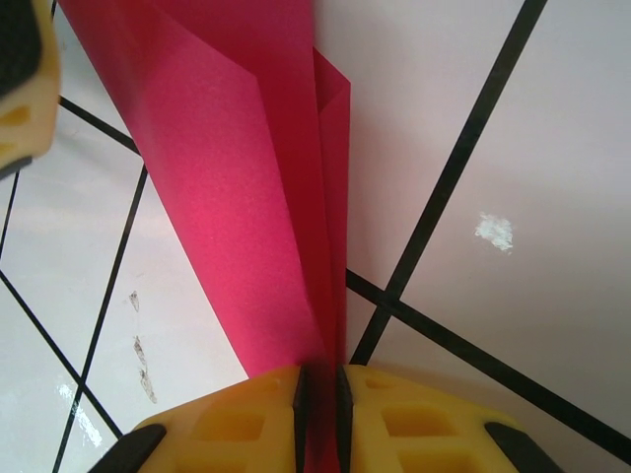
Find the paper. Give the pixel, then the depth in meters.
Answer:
(247, 197), 0.083 meters

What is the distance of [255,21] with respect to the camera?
81 mm

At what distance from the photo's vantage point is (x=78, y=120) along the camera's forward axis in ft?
0.541

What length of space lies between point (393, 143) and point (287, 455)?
0.218 ft

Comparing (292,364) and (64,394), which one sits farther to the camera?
(64,394)

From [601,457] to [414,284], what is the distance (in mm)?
44

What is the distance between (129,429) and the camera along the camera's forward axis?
0.467 ft

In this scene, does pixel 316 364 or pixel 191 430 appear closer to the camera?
pixel 191 430

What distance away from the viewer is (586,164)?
69 mm

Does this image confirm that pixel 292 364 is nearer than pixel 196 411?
No

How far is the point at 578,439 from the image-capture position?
0.228 ft

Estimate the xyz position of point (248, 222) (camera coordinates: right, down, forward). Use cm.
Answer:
(-1.4, -0.4, 8.5)

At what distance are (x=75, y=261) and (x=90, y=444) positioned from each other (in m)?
0.075

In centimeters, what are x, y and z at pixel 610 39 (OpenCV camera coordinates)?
(5.2, -3.5, 6.8)

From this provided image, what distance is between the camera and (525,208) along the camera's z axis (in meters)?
0.075

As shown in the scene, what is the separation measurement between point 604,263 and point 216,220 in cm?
7.7

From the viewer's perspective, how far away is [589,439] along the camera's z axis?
0.069 metres

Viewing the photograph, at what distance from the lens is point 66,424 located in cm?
16.7
